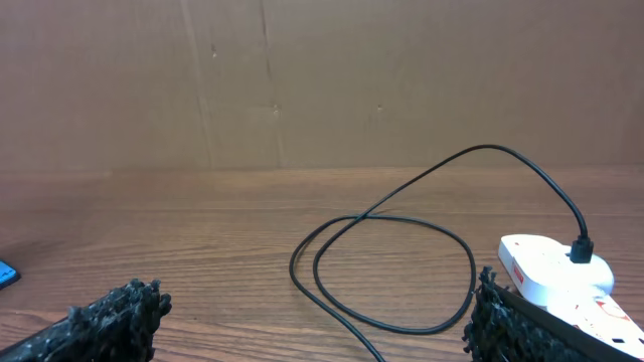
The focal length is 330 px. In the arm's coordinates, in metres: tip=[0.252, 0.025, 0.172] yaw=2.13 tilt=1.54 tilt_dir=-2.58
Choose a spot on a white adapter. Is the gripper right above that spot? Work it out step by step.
White adapter: pixel (567, 287)
Where the gripper would land: below the picture
Offset right in the picture ~ 0.193 m
Offset up in the picture ~ 0.132 m
Picture right, in the arm's axes = (cos(yaw), sin(yaw)) = (cos(2.13), sin(2.13)) = (-0.531, 0.848)
Picture up, in the arm's axes = (-sin(yaw), cos(yaw)) = (-0.848, -0.531)
Move = offset right * picture right + offset up * picture up = 0.193 * (-0.531, 0.848) + 0.132 * (-0.848, -0.531) = (-0.214, 0.094) m
New position = tip + move = (0.252, 0.025) + (-0.214, 0.094) = (0.038, 0.119) m
Distance to move = sqrt((-0.214)**2 + 0.094**2) = 0.234 m
Lined up (within 0.02 m)? 0.234 >= 0.02, so no
